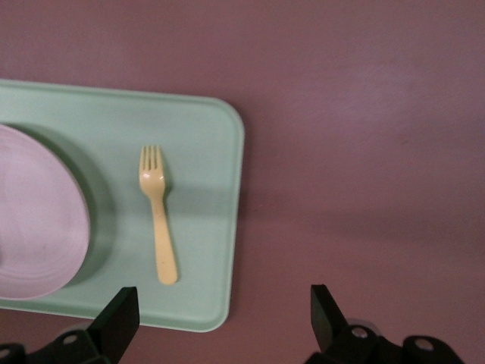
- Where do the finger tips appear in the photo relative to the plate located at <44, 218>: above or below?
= Below
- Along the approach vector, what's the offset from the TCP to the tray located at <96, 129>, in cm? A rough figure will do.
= 15
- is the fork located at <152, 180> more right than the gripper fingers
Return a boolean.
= False
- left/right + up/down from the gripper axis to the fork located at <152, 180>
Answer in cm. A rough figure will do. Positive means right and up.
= -8, 5
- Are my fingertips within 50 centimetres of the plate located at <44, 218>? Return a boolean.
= True
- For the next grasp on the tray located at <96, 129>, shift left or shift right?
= left
